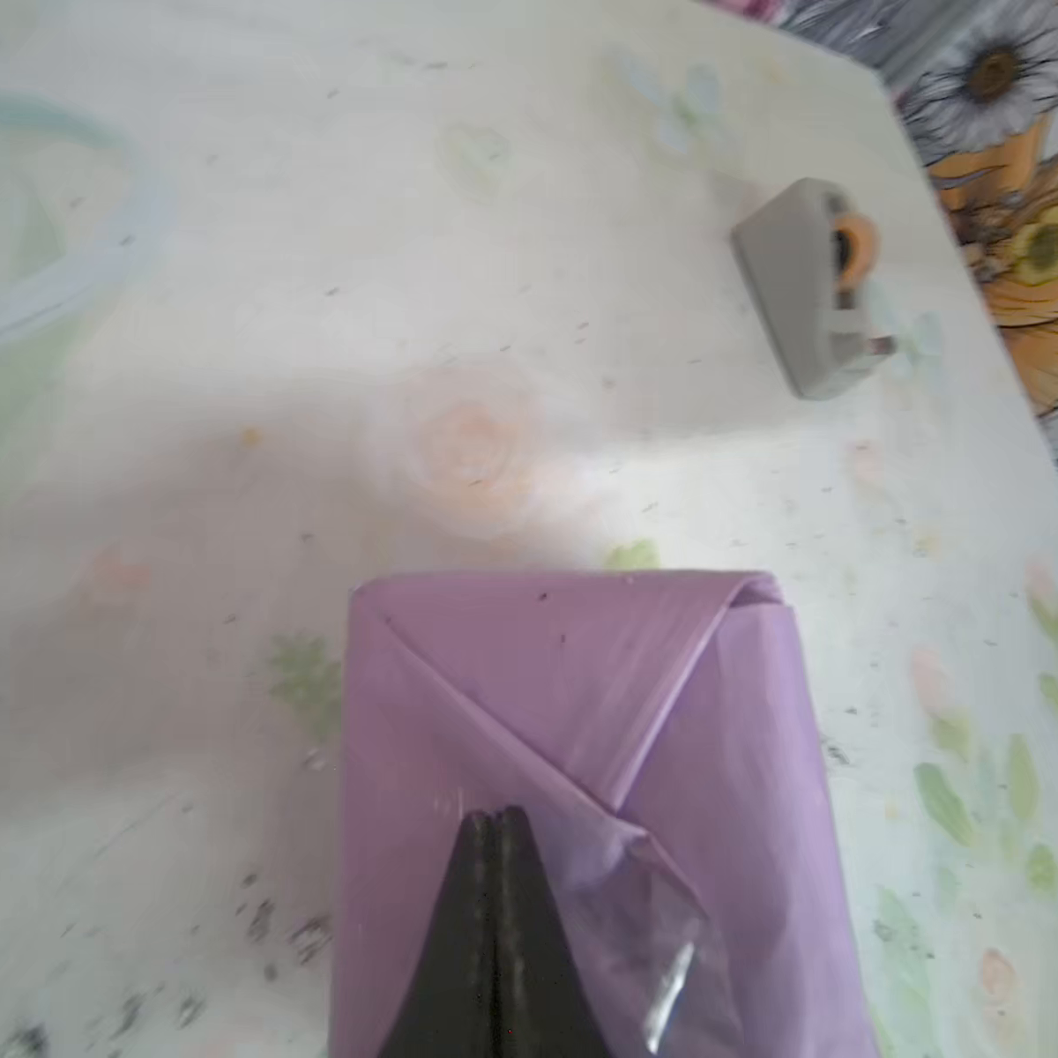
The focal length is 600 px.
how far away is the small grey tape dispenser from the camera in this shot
approx. 357 mm
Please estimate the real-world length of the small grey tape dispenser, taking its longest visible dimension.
approx. 117 mm
